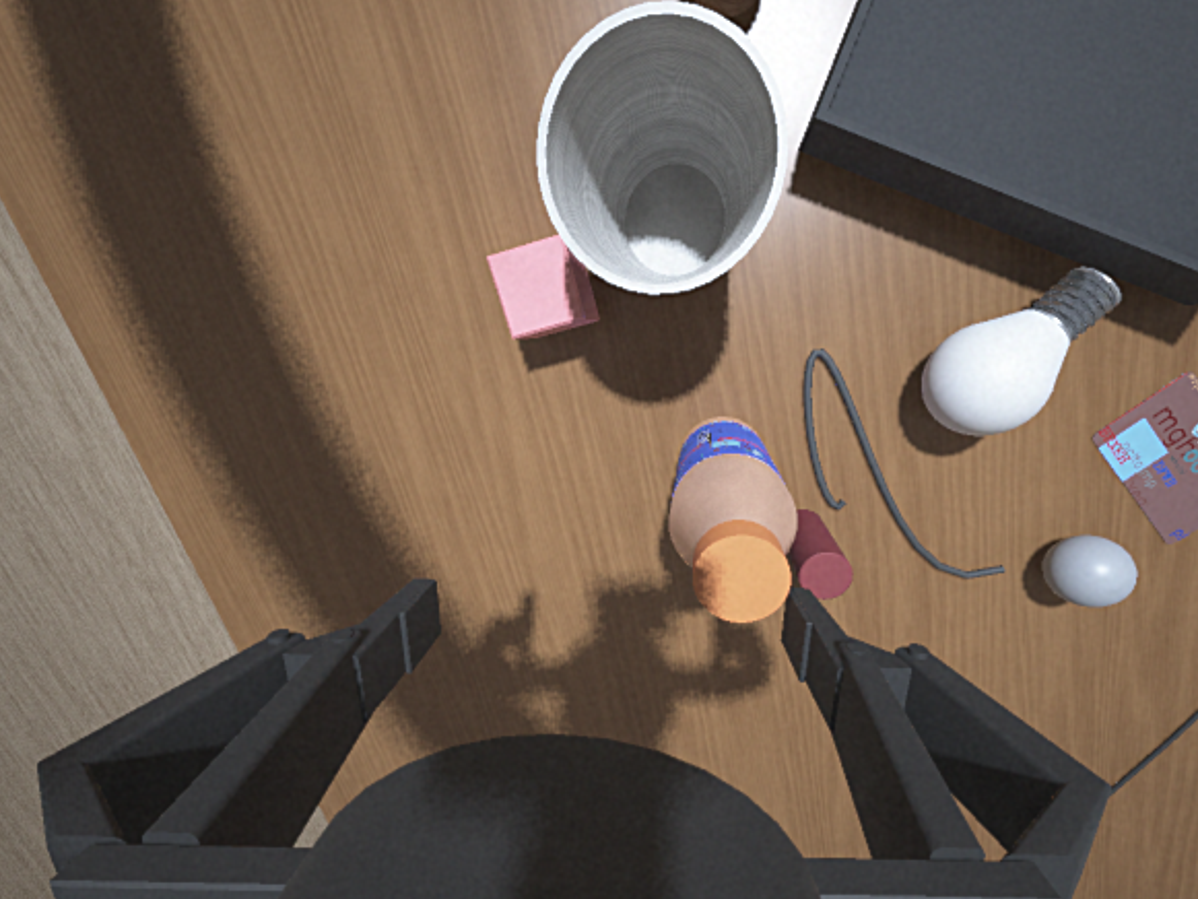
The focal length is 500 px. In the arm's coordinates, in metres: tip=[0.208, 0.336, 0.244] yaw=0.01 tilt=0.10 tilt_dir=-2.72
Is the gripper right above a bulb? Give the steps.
Bulb: at (1013, 357)
Spot straight below the gripper: (654, 475)
Gap right in the picture ≈ 0.162 m
Gap up in the picture ≈ 0.077 m
Picture right, in the arm's axes = (cos(yaw), sin(yaw)) = (cos(0.01), sin(0.01)) = (1.000, 0.010)
Picture up, in the arm's axes = (-sin(yaw), cos(yaw)) = (-0.010, 1.000)
Move = gap right × picture right + gap up × picture up = 0.162 × (1.000, 0.010) + 0.077 × (-0.010, 1.000) = (0.161, 0.079) m
Target = tip + move = (0.208, 0.336) + (0.161, 0.079) = (0.369, 0.415) m
Distance to move = √(0.161² + 0.079²) = 0.179 m
Lined up (within 0.02 m)? 0.179 ≥ 0.02, so no
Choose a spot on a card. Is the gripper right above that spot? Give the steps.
Card: at (1180, 458)
Spot straight below the gripper: (654, 475)
Gap right in the picture ≈ 0.290 m
Gap up in the picture ≈ 0.025 m
Picture right, in the arm's axes = (cos(yaw), sin(yaw)) = (cos(0.01), sin(0.01)) = (1.000, 0.010)
Picture up, in the arm's axes = (-sin(yaw), cos(yaw)) = (-0.010, 1.000)
Move = gap right × picture right + gap up × picture up = 0.290 × (1.000, 0.010) + 0.025 × (-0.010, 1.000) = (0.290, 0.028) m
Target = tip + move = (0.208, 0.336) + (0.290, 0.028) = (0.498, 0.364) m
Distance to move = √(0.290² + 0.028²) = 0.291 m
Lined up (within 0.02 m)? 0.291 ≥ 0.02, so no
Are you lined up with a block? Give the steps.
Block: at (543, 289)
Spot straight below the gripper: (654, 475)
Gap right in the picture ≈ -0.053 m
Gap up in the picture ≈ 0.103 m
Picture right, in the arm's axes = (cos(yaw), sin(yaw)) = (cos(0.01), sin(0.01)) = (1.000, 0.010)
Picture up, in the arm's axes = (-sin(yaw), cos(yaw)) = (-0.010, 1.000)
Move = gap right × picture right + gap up × picture up = -0.053 × (1.000, 0.010) + 0.103 × (-0.010, 1.000) = (-0.054, 0.102) m
Target = tip + move = (0.208, 0.336) + (-0.054, 0.102) = (0.154, 0.438) m
Distance to move = √((-0.054)² + 0.102²) = 0.115 m
Lined up (within 0.02 m)? 0.115 ≥ 0.02, so no
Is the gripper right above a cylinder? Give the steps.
Cylinder: at (819, 557)
Spot straight below the gripper: (654, 475)
Gap right in the picture ≈ 0.088 m
Gap up in the picture ≈ -0.019 m
Picture right, in the arm's axes = (cos(yaw), sin(yaw)) = (cos(0.01), sin(0.01)) = (1.000, 0.010)
Picture up, in the arm's axes = (-sin(yaw), cos(yaw)) = (-0.010, 1.000)
Move = gap right × picture right + gap up × picture up = 0.088 × (1.000, 0.010) + (-0.019) × (-0.010, 1.000) = (0.088, -0.018) m
Target = tip + move = (0.208, 0.336) + (0.088, -0.018) = (0.296, 0.318) m
Distance to move = √(0.088² + (-0.018)²) = 0.090 m
Lined up (within 0.02 m)? 0.090 ≥ 0.02, so no
